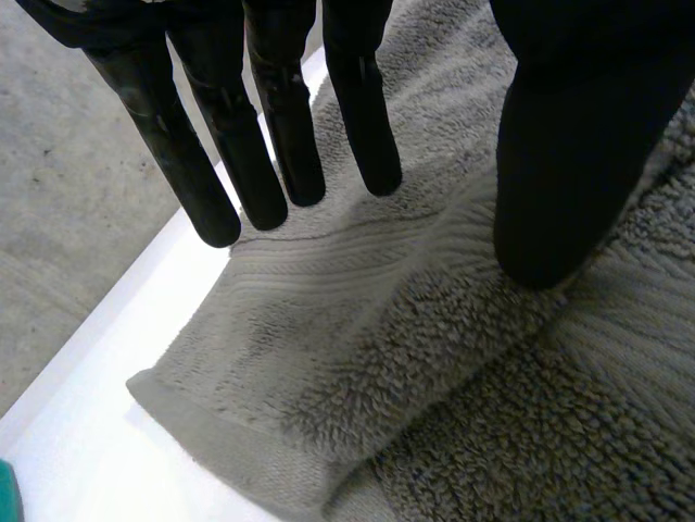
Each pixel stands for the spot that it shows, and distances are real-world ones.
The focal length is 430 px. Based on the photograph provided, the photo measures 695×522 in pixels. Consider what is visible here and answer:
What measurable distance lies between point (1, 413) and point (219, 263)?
38.8 cm

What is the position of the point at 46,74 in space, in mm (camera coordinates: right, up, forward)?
(-392, 246, 547)

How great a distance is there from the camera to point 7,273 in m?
0.504

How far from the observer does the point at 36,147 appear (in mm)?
533

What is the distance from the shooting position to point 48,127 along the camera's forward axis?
21.42 inches

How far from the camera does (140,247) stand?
1.988 ft

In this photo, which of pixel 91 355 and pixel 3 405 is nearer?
pixel 91 355

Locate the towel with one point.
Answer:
[436,358]

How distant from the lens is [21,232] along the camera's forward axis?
1.693 feet

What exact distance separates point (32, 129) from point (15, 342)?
26.4cm

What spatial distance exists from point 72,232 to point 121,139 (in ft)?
0.489

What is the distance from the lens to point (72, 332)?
1.775ft

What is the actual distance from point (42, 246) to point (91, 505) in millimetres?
441

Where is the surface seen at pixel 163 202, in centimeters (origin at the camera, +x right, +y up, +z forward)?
(-27.7, 9.2, 63.5)

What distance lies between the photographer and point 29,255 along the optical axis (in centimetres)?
52.0

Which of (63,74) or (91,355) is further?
(63,74)

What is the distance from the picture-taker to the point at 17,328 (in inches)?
19.90
